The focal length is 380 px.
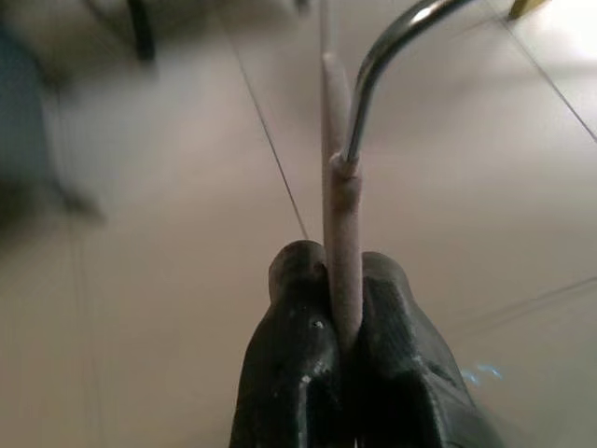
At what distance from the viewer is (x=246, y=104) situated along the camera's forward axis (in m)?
0.962

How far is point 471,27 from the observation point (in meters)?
0.874

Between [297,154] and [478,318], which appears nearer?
[478,318]

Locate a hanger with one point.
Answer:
[338,225]

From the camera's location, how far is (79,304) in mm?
921

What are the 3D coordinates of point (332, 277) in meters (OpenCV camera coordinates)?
(0.006, 0.009, 0.069)

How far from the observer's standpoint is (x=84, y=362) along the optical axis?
0.873 metres

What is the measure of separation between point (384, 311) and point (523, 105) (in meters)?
0.915

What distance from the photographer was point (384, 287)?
66 mm

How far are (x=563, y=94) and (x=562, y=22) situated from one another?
17.8 cm

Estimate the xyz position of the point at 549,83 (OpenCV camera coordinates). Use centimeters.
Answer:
(53.3, -30.8, 80.0)

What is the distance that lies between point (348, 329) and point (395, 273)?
1.4cm

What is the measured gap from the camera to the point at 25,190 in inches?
31.96

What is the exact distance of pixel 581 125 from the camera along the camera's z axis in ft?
2.521

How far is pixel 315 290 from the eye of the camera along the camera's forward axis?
70 millimetres

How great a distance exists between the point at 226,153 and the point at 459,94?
0.560 meters
